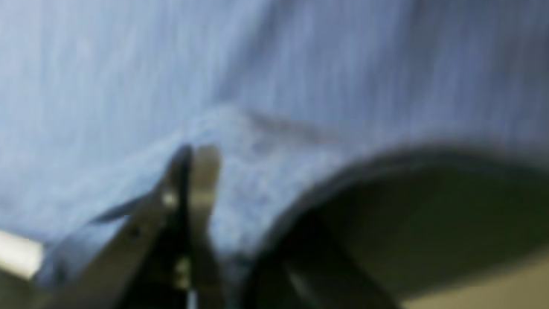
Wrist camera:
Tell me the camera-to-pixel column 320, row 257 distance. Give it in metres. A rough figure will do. 0.08 metres
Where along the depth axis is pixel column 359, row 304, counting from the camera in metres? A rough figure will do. 0.07 metres
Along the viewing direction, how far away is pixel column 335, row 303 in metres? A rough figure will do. 0.06 metres
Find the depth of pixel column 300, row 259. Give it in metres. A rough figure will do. 0.08 metres
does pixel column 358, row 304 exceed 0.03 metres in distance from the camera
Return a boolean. true
